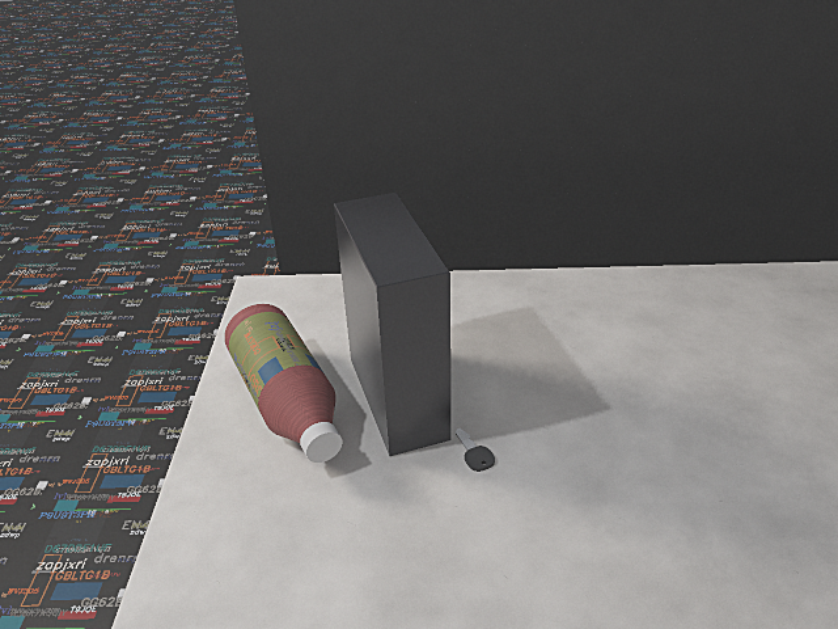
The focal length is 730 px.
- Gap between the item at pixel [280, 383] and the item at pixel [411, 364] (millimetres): 29
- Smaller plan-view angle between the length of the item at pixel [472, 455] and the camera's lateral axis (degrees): 65
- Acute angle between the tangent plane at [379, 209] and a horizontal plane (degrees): 0
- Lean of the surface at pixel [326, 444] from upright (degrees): 0
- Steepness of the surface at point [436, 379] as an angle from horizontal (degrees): 90
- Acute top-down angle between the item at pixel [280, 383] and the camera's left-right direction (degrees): 62
